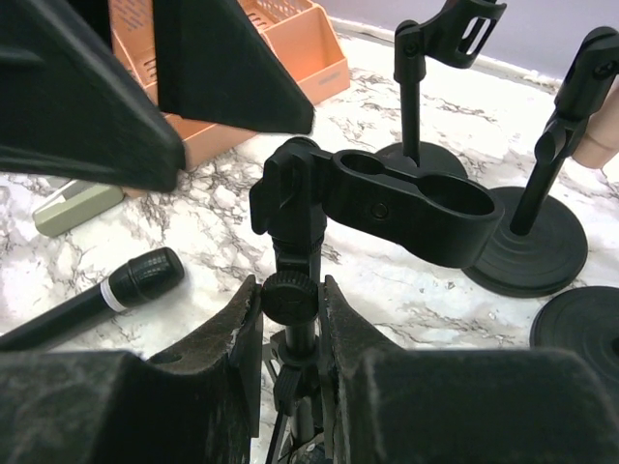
- Could you estimate how far the small white block at (77, 208) is from the camera, in cm?
= 45.2
- What's the depth to the clip at (406, 203), in cm?
= 11.4
- Need the farther of the surface at (389, 230) and the surface at (231, 160) from the camera.
= surface at (231, 160)
- Which object lies further away from the lens, the surface at (258, 80) or the surface at (588, 224)?
= surface at (588, 224)
- Along the viewing direction, how far away is the surface at (366, 195), in cm?
= 12.0
- How far is it from the surface at (588, 224) over to the surface at (366, 195), in cm?
= 32.6
- How far is the surface at (538, 176) from where the picture was taken, in cm?
= 26.8
